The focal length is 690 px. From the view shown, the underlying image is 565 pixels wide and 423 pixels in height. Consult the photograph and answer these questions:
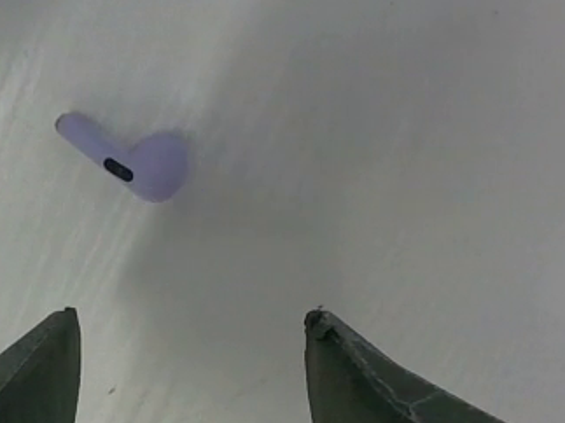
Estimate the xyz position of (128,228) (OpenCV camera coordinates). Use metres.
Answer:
(-0.039, 0.004, 0.171)

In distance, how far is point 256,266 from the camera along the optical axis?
0.178 metres

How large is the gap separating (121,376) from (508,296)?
0.107 meters

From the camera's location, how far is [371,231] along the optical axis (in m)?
0.181

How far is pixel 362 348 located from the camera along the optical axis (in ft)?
0.397

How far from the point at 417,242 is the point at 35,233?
0.324 ft

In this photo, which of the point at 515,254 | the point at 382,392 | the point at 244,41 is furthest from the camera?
the point at 515,254

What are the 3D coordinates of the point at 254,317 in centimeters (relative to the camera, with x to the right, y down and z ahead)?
(-0.8, 2.8, 18.1)

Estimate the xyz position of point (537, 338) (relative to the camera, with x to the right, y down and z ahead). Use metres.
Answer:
(0.070, 0.035, 0.195)

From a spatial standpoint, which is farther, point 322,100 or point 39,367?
point 322,100

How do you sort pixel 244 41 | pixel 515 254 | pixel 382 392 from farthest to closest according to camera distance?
pixel 515 254 → pixel 244 41 → pixel 382 392

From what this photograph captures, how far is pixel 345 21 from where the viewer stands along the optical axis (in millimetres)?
169

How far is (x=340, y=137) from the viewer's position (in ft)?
0.572

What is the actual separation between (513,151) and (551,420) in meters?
0.080

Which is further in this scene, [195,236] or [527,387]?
[527,387]

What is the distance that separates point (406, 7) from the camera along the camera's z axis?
0.170 m

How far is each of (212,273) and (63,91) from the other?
0.059 metres

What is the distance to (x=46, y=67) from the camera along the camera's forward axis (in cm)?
16.0

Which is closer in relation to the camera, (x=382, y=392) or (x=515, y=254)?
(x=382, y=392)

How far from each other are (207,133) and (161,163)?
1.3 centimetres

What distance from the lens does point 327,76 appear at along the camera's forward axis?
0.171 metres

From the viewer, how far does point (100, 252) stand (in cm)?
17.1

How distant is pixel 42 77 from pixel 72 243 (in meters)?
0.042
